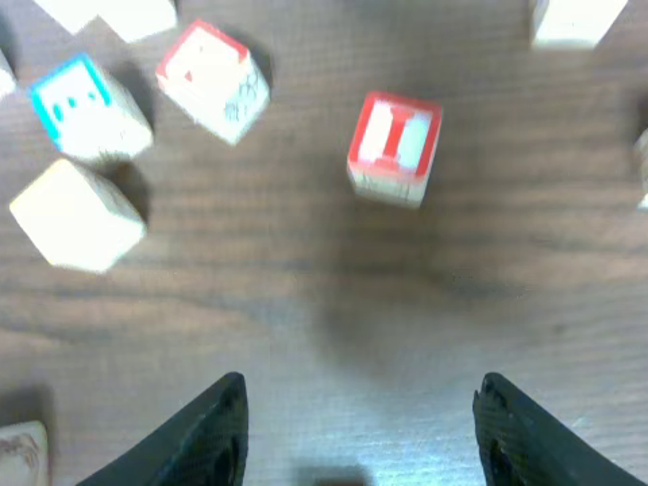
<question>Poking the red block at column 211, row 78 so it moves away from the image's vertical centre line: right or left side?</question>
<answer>Right</answer>
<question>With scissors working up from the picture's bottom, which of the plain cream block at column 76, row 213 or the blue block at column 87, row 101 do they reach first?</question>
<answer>The plain cream block</answer>
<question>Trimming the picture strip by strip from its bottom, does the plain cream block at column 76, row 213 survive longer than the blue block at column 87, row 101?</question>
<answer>No</answer>
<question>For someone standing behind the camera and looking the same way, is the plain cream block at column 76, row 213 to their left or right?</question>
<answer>Left</answer>
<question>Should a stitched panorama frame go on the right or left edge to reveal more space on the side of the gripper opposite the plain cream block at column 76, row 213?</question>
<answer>Right</answer>
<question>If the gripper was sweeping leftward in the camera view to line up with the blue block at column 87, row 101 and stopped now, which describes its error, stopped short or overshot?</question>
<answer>Stopped short</answer>
